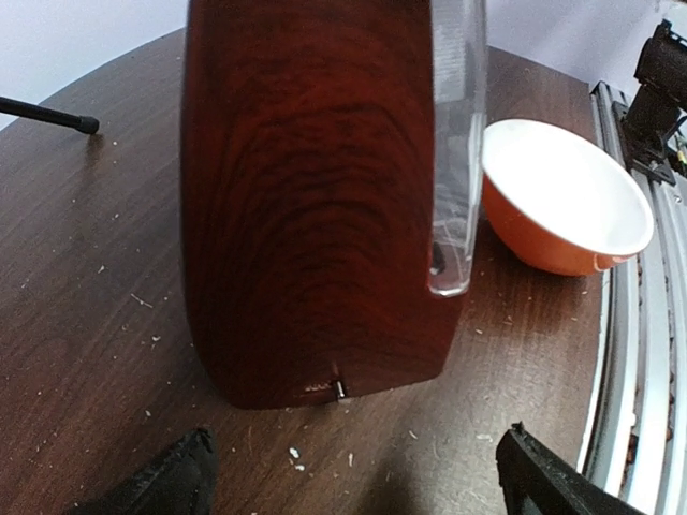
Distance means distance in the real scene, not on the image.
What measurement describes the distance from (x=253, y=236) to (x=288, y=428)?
0.101 metres

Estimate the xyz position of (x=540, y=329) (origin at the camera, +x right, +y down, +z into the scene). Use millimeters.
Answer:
(103, 34, 179)

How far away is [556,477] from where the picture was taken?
2.42 inches

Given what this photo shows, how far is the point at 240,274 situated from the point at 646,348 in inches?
9.15

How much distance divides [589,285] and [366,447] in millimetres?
171

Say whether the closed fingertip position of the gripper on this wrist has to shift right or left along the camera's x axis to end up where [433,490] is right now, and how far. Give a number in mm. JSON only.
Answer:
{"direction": "right", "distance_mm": 32}

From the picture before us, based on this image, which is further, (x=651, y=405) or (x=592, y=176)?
(x=592, y=176)

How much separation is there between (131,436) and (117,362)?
4.1 cm

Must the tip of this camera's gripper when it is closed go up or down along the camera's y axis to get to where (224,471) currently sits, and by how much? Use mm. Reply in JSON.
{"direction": "down", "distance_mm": 33}

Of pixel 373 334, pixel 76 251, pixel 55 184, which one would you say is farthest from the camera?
pixel 55 184

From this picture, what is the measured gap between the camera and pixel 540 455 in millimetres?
72

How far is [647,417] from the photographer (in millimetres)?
143

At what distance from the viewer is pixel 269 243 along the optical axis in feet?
0.259

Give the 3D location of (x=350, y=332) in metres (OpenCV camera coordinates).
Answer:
(-0.001, 0.019, 0.106)

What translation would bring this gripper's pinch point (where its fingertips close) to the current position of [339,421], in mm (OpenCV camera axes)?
(-7, 14, 53)

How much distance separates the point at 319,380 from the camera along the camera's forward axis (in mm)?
123

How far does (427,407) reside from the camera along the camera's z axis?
0.152m

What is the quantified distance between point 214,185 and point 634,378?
0.227 meters

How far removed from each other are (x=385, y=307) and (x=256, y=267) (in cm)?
3.9

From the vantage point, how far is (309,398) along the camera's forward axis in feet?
0.442

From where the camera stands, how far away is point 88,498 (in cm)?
11.0

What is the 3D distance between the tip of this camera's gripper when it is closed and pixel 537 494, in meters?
0.051

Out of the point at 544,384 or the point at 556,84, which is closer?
the point at 544,384

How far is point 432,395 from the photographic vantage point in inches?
6.14

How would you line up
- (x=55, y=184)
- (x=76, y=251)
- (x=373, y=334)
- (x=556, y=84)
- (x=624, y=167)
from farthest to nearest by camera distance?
(x=556, y=84), (x=624, y=167), (x=55, y=184), (x=76, y=251), (x=373, y=334)

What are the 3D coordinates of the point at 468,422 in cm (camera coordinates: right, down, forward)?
(5.2, 7.0, 14.8)

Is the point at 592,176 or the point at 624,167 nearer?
the point at 592,176
